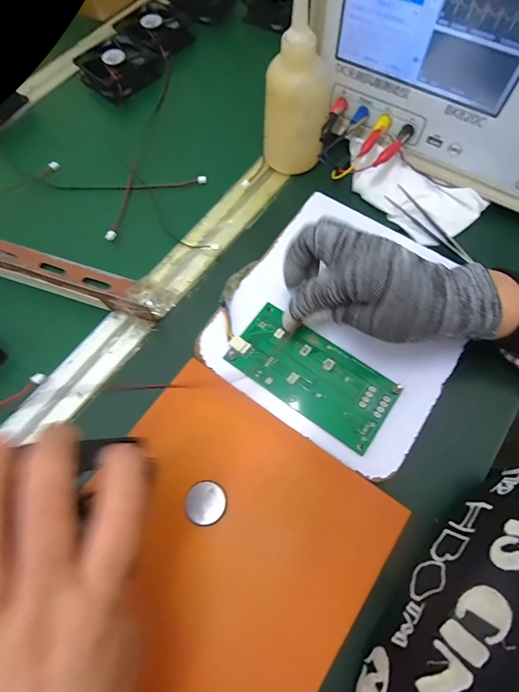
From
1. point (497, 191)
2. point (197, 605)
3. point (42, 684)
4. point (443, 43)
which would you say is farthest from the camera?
point (497, 191)

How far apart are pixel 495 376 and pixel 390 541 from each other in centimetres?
19.6

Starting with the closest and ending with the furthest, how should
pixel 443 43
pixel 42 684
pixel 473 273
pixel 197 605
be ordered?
pixel 42 684
pixel 197 605
pixel 473 273
pixel 443 43

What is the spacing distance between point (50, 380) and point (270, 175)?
30.5 cm

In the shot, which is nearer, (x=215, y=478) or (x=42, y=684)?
(x=42, y=684)

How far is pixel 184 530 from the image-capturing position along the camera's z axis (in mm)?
240

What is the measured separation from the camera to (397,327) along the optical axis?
0.238 m

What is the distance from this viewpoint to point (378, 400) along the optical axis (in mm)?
279

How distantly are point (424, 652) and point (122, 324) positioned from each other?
32.1cm

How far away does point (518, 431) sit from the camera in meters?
0.691

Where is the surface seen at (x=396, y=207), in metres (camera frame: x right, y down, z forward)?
(0.138, -0.140, 0.355)

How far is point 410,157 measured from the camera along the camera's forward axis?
36.6cm

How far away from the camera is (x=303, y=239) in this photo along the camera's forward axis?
254mm

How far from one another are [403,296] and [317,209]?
16.3cm

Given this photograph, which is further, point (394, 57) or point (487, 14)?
point (394, 57)

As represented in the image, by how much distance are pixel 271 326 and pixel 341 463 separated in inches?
4.90

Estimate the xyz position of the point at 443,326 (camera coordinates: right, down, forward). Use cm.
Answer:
(12.4, -1.3, 23.6)

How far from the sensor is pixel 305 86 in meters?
0.310

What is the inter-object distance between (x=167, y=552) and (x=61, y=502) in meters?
0.112

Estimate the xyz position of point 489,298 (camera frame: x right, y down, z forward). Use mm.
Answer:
(156, -32, 237)

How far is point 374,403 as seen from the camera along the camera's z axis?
0.278 m

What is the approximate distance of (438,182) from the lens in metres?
0.362

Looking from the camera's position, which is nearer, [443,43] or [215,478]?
[215,478]
